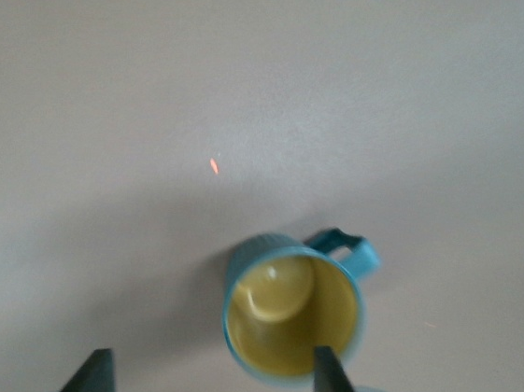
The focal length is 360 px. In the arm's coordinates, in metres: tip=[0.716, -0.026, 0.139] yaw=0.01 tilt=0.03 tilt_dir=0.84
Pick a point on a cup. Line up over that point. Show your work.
Cup: at (291, 316)
Going straight down, the gripper lands at: (219, 279)
Offset right in the picture ≈ 0.060 m
Offset up in the picture ≈ -0.031 m
Picture right, in the arm's axes = (cos(yaw), sin(yaw)) = (cos(0.01), sin(0.01)) = (1.000, 0.010)
Picture up, in the arm's axes = (-sin(yaw), cos(yaw)) = (-0.010, 1.000)
Move = offset right × picture right + offset up × picture up = 0.060 × (1.000, 0.010) + (-0.031) × (-0.010, 1.000) = (0.060, -0.030) m
New position = tip + move = (0.716, -0.026) + (0.060, -0.030) = (0.776, -0.056) m
Length of the move = √(0.060² + (-0.030)²) = 0.067 m
Already lined up (within 0.02 m)? 0.067 ≥ 0.02, so no
